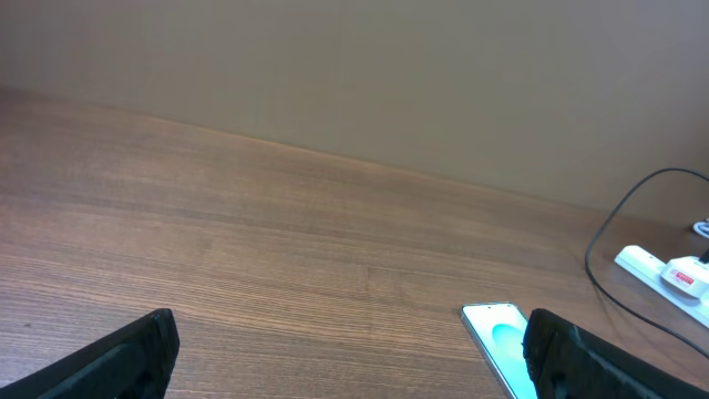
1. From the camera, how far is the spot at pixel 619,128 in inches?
Depth: 24.6 in.
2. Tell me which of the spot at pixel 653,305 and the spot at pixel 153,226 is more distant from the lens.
The more distant is the spot at pixel 653,305.
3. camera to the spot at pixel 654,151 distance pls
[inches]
It's 25.7 in away.
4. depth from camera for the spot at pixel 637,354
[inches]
It's 14.7 in away.
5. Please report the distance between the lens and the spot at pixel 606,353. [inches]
I'd estimate 2.7 in.
